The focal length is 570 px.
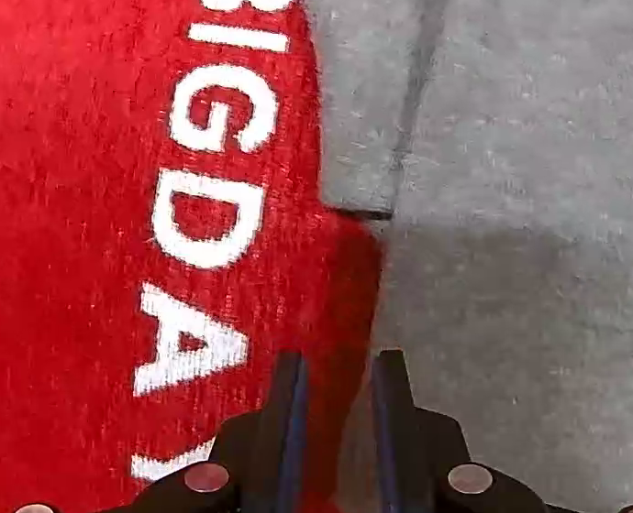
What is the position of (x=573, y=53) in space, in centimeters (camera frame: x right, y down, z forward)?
(7.9, -6.2, 15.3)

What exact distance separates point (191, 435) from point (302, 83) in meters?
0.112

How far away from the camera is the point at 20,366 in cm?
16.4

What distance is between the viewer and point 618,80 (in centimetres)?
15.1

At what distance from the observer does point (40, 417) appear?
16.3 centimetres

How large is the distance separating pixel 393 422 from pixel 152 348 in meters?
0.089

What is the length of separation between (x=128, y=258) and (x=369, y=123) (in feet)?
0.270

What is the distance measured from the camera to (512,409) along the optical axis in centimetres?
14.7

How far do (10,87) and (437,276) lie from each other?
0.155 m

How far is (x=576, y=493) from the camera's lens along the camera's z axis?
0.144 m

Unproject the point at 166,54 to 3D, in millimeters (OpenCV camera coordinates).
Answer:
(-49, -64, 169)

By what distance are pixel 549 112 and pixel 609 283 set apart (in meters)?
0.053

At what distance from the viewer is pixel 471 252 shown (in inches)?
6.01

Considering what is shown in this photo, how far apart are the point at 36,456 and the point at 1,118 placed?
4.51 inches

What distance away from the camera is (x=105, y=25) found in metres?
0.171

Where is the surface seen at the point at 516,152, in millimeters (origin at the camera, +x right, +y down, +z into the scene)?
(57, -29, 151)

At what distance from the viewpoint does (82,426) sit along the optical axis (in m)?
0.162

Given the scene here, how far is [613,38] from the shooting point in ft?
0.503
